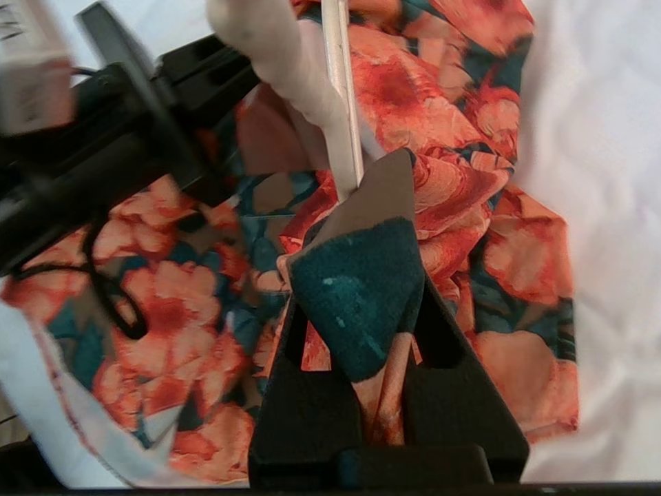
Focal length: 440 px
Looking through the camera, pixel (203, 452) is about 335 mm away.
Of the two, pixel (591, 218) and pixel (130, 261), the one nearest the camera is pixel (591, 218).
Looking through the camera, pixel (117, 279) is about 390 mm away.
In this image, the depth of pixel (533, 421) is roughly 270 mm.
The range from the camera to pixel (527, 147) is 297 mm.
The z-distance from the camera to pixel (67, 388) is 389 mm.
